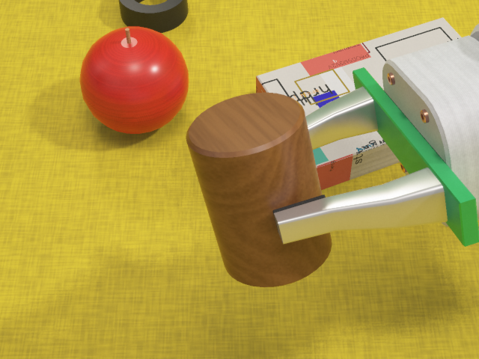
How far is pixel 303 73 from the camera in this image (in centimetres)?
54.1

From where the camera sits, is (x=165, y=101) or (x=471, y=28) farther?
(x=471, y=28)

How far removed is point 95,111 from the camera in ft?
1.686

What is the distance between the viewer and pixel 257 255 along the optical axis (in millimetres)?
312

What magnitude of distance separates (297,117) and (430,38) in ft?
0.962

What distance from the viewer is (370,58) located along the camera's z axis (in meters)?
0.550

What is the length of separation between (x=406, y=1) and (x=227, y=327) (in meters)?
0.304

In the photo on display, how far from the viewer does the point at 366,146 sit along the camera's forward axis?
1.643 feet

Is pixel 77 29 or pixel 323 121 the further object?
pixel 77 29

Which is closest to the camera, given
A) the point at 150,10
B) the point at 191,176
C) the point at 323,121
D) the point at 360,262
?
the point at 323,121

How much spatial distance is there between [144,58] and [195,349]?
0.175m

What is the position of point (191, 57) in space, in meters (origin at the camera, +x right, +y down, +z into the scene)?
(-0.034, -0.085, 0.588)

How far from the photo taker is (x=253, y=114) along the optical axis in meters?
0.308

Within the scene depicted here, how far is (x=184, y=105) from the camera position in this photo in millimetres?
559

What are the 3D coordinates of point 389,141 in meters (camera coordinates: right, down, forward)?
(0.061, -0.015, 0.339)

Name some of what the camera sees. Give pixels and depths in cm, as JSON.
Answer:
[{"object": "cylinder", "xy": [255, 181], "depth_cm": 29.3}]

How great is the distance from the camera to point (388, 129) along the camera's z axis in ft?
1.100

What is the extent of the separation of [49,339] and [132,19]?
9.92 inches
